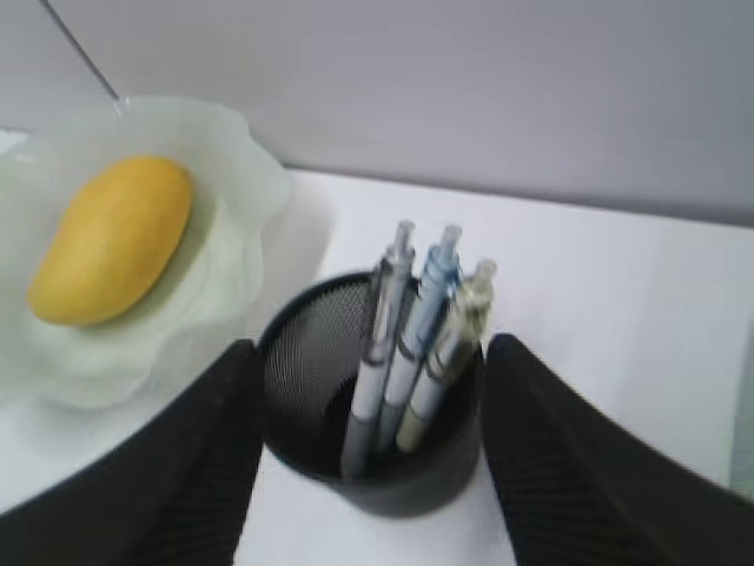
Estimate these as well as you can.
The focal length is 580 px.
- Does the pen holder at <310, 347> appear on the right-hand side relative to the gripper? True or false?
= False
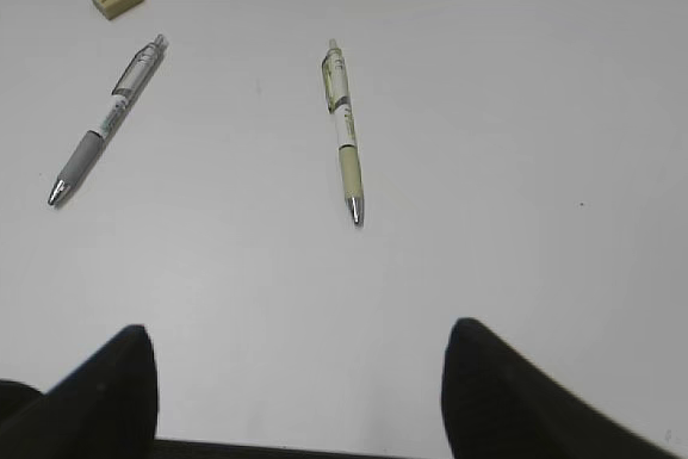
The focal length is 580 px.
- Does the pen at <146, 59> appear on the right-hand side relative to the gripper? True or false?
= False
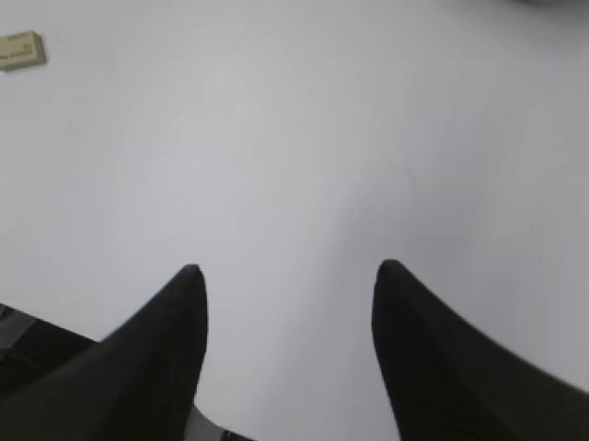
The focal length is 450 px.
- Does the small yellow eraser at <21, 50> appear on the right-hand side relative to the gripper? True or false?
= False
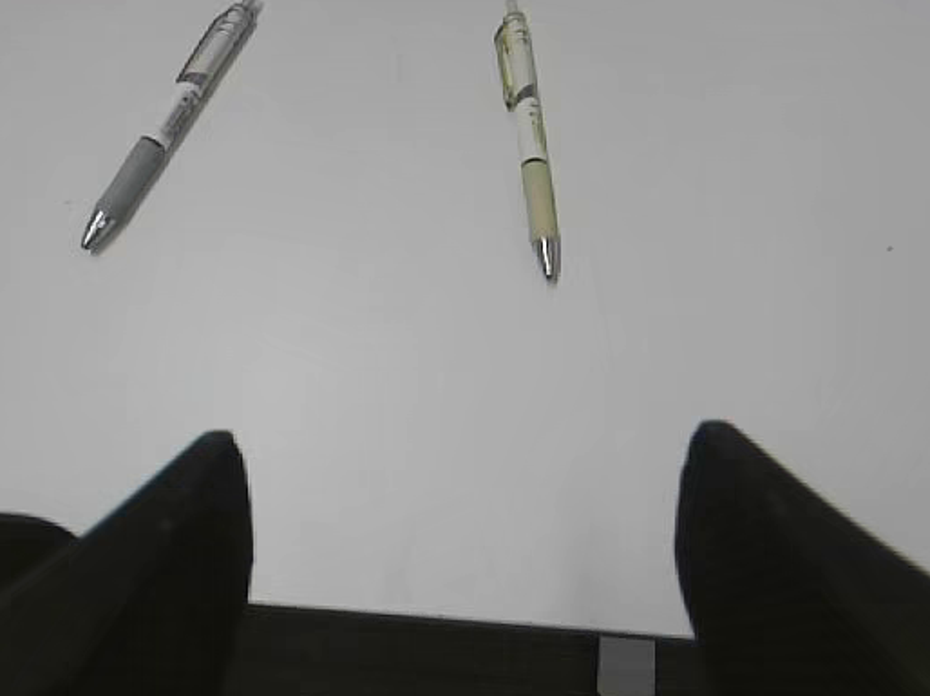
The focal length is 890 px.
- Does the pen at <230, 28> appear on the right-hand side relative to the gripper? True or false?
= False
